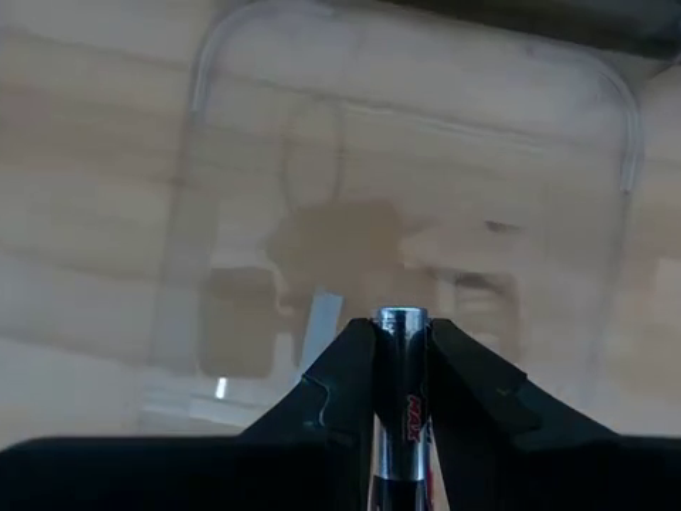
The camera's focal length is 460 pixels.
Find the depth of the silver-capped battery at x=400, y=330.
approx. 9.0 centimetres
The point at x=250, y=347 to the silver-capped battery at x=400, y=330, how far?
approx. 7.6 centimetres
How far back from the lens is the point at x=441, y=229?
approx. 14.9 centimetres
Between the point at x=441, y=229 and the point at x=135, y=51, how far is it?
approx. 11.5 centimetres
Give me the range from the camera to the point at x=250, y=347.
approx. 15.2 centimetres
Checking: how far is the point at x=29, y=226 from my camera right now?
approx. 15.4 centimetres
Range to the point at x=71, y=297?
approx. 15.4 centimetres
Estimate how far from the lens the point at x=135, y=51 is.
approx. 15.1 centimetres
